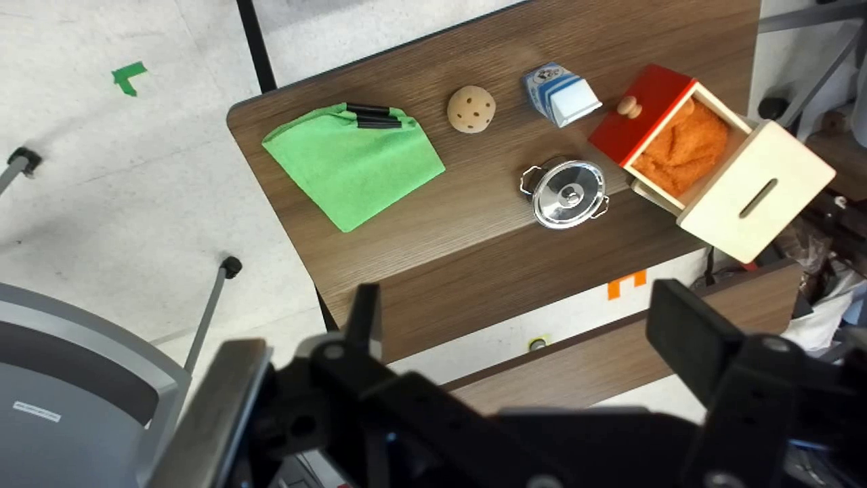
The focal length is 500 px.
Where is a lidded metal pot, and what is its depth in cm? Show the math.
Position in the image: (568, 195)
Endpoints: (531, 203), (604, 177)
Span in the image = sqrt((604 - 531)^2 + (203 - 177)^2) = 77 px
Actual span: about 9.4 cm
Depth = focal length * actual span / span in the image = 500 * 9.4 / 77 = 61.0 cm
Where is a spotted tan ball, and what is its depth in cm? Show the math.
Position in the image: (471, 109)
Endpoints: (459, 131), (481, 87)
Span in the image = sqrt((481 - 459)^2 + (131 - 87)^2) = 49 px
Actual span: about 5.0 cm
Depth = focal length * actual span / span in the image = 500 * 5.0 / 49 = 51.0 cm
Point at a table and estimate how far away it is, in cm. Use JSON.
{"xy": [481, 183], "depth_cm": 62.9}
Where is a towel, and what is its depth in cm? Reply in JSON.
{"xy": [352, 163], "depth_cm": 57.4}
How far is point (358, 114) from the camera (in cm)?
54.3
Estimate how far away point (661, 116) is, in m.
0.517
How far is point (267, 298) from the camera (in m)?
1.522
